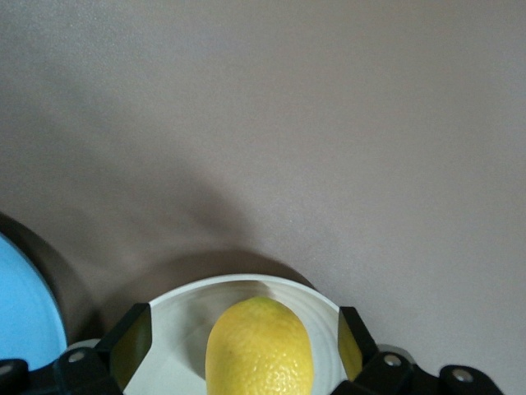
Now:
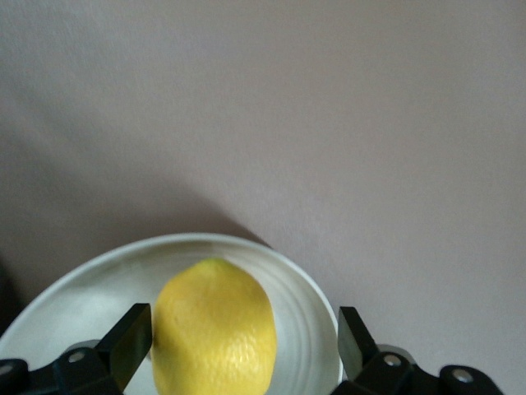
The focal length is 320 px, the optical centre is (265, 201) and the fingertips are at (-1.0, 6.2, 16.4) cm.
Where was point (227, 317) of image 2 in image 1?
[274, 353]
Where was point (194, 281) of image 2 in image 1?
[245, 319]
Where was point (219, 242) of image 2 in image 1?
[264, 281]
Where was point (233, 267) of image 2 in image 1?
[279, 305]
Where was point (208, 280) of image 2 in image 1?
[257, 319]
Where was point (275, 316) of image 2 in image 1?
[313, 350]
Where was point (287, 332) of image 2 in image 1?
[320, 358]
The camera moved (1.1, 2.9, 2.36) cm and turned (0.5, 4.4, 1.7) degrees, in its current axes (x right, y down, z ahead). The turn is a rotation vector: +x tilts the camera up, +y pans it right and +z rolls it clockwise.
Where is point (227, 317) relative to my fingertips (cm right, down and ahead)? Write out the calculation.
Same point in image 1: (274, 353)
Lens distortion: small
With the camera's turn undone = (274, 353) rotated by (-0.5, -4.4, -1.7) degrees = (254, 357)
Parallax in y = 357 − 317 = 40 px
Pixels from centre = 357 − 201 = 156 px
Depth = (focal length × move down − pixels from centre × move ahead) / parallax = (320 × 2.9 − 156 × 2.36) / 40 = (928 − 368.16) / 40 = 559.84 / 40 = 14.0 cm
Right of the camera = (x − centre x) × depth / focal length = (227 − 265) × 14.0 / 320 = -1.7 cm
Down from the camera = (y − centre y) × depth / focal length = (317 − 201) × 14.0 / 320 = 5.1 cm
From the fingertips = (right, down, depth) − fingertips = (-1.7, 5.1, 14.0) − (-1.0, 6.2, 16.4) = (-0.7, -1.1, -2.4) cm
Would closing now pinch that exact spot? maybe
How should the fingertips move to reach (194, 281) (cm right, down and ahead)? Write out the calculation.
Same point in image 1: (245, 319)
Lens distortion: small
With the camera's turn undone = (245, 319) rotated by (-0.5, -4.4, -1.7) degrees = (224, 324)
Parallax in y = 324 − 281 = 43 px
Pixels from centre = 324 − 201 = 123 px
Depth = (focal length × move down − pixels from centre × move ahead) / parallax = (320 × 2.9 − 123 × 2.36) / 43 = (928 − 290.28) / 43 = 637.72 / 43 = 14.8 cm
Right of the camera = (x − centre x) × depth / focal length = (194 − 265) × 14.8 / 320 = -3.3 cm
Down from the camera = (y − centre y) × depth / focal length = (281 − 201) × 14.8 / 320 = 3.7 cm
From the fingertips = (right, down, depth) − fingertips = (-3.3, 3.7, 14.8) − (-1.0, 6.2, 16.4) = (-2.3, -2.5, -1.6) cm
Would closing now pinch that exact spot? no
